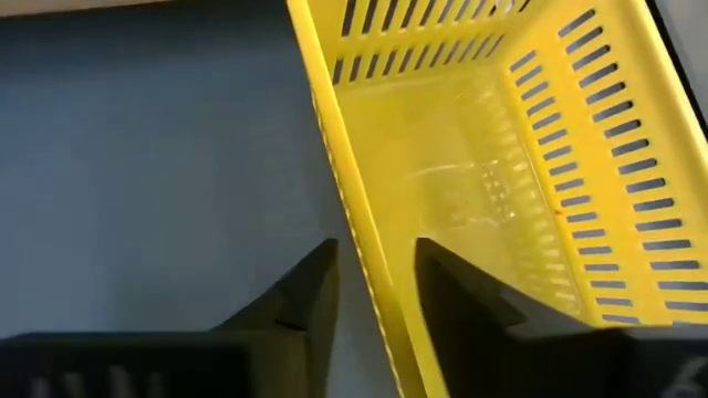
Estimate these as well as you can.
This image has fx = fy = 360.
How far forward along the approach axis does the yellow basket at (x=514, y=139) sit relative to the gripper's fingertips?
6.4 cm
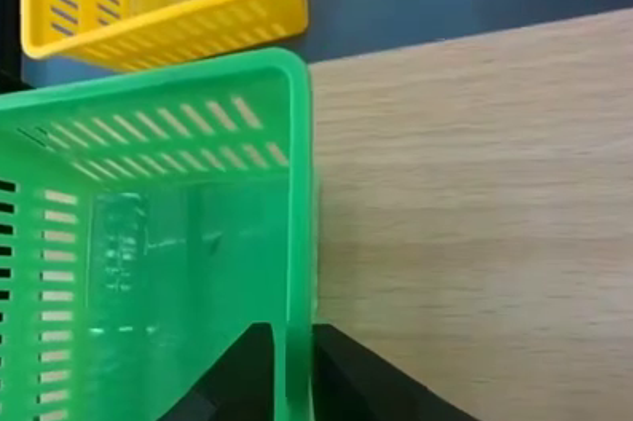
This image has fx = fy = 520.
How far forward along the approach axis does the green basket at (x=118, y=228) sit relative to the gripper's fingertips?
8.3 cm
